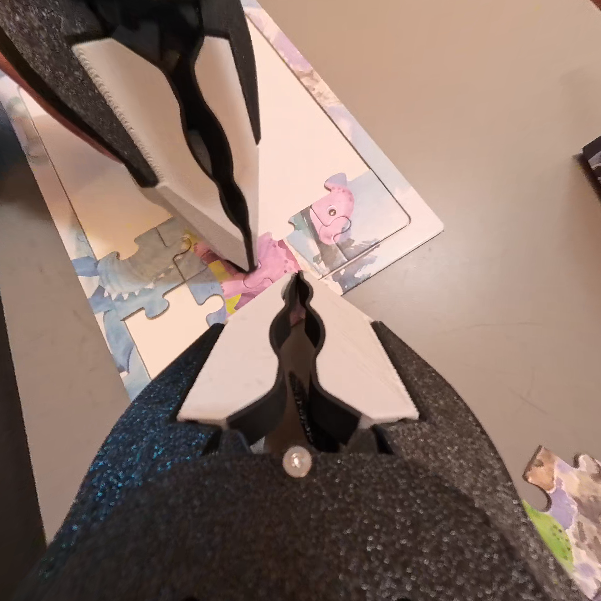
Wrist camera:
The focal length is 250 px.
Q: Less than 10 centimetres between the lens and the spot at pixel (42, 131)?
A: no
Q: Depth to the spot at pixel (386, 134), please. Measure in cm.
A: Along the camera's viewing axis, the spot at pixel (386, 134) is 17.0 centimetres out.
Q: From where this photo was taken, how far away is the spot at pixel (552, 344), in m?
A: The z-distance from the camera to the spot at pixel (552, 344) is 0.138 metres.
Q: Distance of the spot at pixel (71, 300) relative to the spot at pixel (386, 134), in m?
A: The straight-line distance between the spot at pixel (386, 134) and the spot at pixel (71, 300) is 0.238 metres.
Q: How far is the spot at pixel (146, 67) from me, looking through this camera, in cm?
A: The depth of the spot at pixel (146, 67) is 8.9 centimetres.
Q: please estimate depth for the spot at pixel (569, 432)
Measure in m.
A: Measured from the camera, the spot at pixel (569, 432) is 0.129 metres away.
